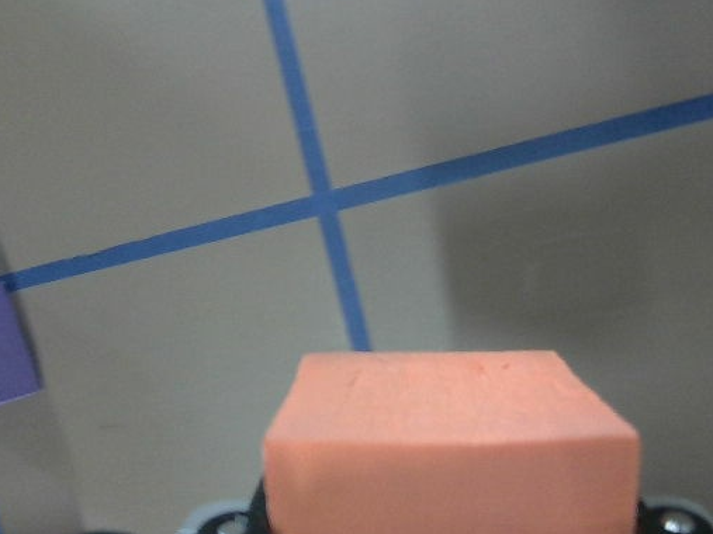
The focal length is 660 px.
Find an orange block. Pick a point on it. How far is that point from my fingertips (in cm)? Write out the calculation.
Where the fingertips would meet: pixel (435, 459), depth ≈ 15.9 cm
Orange block: pixel (450, 491), depth ≈ 10.6 cm
Ahead = object depth - fingertip depth = 10.6 - 15.9 = -5.3 cm
Right of the fingertips ≈ -0.1 cm
Down from the fingertips ≈ -0.8 cm
Total distance = sqrt(ahead^2 + right^2 + down^2) = sqrt((-5.3)^2 + (-0.1)^2 + (-0.8)^2) = 5.4 cm
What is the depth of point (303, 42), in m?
0.302
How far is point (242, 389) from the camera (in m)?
0.325
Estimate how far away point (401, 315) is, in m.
0.306
